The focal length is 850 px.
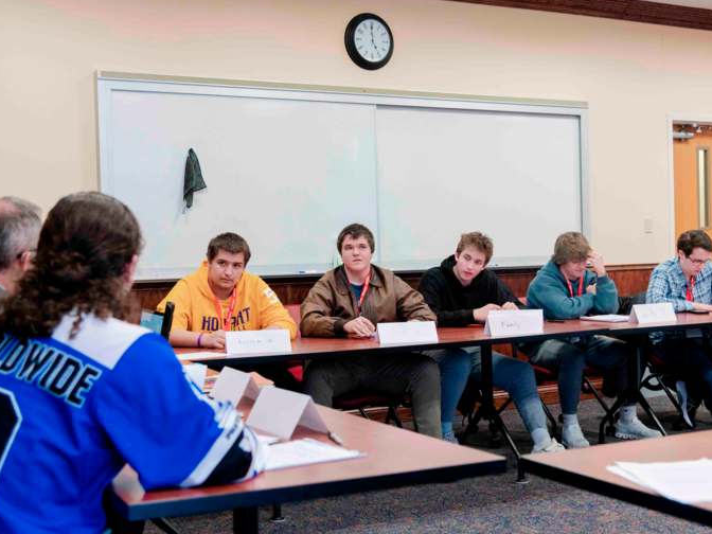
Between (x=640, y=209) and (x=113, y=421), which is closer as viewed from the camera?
(x=113, y=421)

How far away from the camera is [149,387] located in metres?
1.40

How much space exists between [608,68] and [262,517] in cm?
454

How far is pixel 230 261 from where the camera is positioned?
3958 mm

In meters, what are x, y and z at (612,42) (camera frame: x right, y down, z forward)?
(1.94, -1.70, 6.46)

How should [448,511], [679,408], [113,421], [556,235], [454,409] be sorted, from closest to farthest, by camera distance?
[113,421] → [448,511] → [454,409] → [679,408] → [556,235]

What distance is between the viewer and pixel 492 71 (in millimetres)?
6041

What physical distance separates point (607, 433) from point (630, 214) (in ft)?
7.27

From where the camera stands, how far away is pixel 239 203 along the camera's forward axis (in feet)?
17.1

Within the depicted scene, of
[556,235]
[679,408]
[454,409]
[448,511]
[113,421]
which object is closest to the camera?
[113,421]

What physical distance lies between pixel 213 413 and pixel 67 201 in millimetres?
468

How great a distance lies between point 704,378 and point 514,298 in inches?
45.2

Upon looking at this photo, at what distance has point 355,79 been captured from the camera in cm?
557

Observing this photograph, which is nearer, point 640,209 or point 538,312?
point 538,312

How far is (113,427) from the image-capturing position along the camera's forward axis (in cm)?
140

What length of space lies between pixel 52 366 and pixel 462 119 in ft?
15.8

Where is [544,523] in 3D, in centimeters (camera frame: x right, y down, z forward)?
(72, 98, 325)

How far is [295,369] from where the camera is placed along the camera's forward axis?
434 centimetres

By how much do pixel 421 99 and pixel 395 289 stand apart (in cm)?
192

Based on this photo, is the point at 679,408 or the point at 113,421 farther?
the point at 679,408

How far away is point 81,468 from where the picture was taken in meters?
1.42

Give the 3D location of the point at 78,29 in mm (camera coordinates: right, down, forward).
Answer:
(-1571, -1348, 4858)

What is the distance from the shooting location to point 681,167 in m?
6.88
